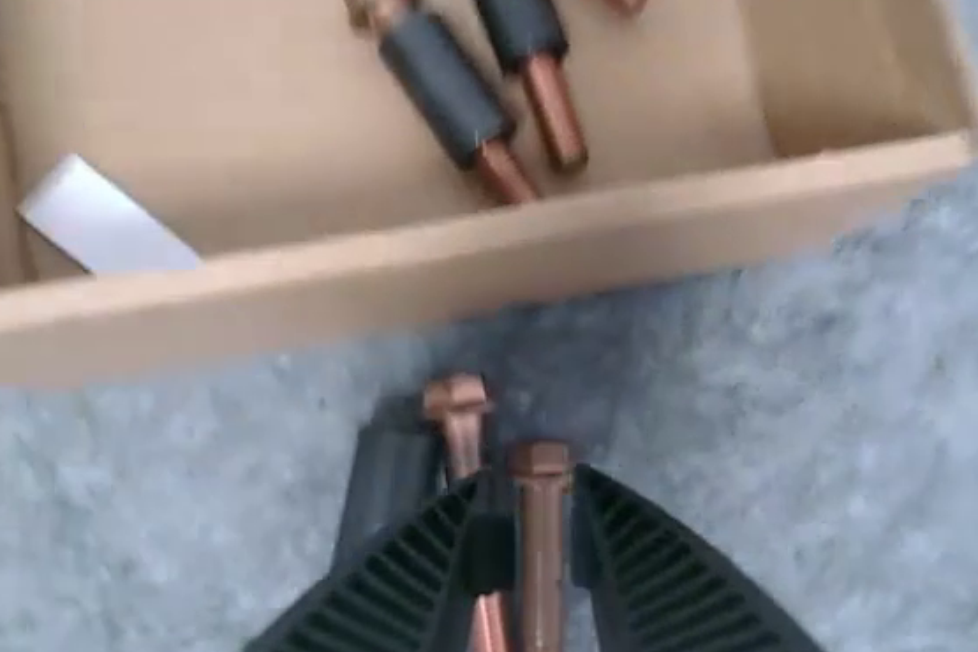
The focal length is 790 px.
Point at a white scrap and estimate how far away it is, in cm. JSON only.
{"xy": [104, 222], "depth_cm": 18.1}
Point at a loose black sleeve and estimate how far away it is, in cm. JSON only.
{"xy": [388, 469], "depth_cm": 16.9}
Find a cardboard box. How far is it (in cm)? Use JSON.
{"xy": [529, 256], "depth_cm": 13.8}
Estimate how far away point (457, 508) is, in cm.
11.9
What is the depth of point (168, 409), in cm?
18.1
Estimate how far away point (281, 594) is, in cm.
17.9
